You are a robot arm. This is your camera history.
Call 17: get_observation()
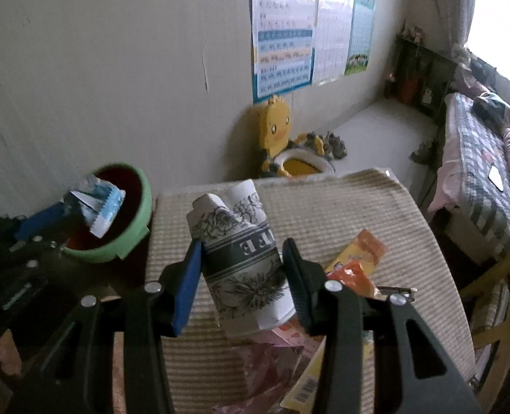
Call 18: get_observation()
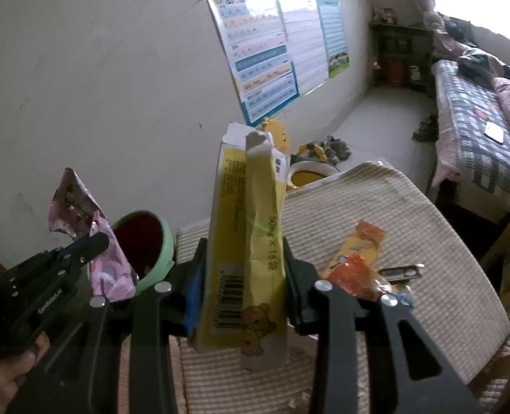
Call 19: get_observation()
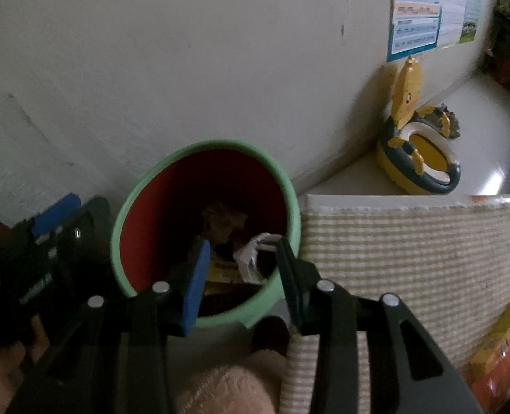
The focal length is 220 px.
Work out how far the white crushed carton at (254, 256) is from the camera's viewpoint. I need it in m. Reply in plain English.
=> From the viewpoint of this photo, the white crushed carton at (254, 256) is 0.223 m away.
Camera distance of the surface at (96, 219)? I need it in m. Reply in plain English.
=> In camera coordinates, the surface at (96, 219) has a depth of 0.129 m.
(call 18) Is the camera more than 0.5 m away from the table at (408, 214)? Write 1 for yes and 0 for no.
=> 0
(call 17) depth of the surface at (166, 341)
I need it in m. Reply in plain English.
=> Looking through the camera, the surface at (166, 341) is about 0.252 m away.
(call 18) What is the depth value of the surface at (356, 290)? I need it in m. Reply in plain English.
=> The depth of the surface at (356, 290) is 0.260 m.
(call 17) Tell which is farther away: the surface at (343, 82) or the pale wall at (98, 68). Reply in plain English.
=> Checking the surface at (343, 82) against the pale wall at (98, 68), the farther from the camera turns out to be the surface at (343, 82).
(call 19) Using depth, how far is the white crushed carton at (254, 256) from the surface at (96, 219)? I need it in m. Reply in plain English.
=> The 3D distance between the white crushed carton at (254, 256) and the surface at (96, 219) comes to 0.151 m.
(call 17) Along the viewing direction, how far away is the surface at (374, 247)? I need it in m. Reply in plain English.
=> The camera is separated from the surface at (374, 247) by 0.308 m.
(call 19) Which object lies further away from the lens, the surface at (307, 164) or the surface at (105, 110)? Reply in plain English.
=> Between the surface at (307, 164) and the surface at (105, 110), the more distant from the lens is the surface at (307, 164).
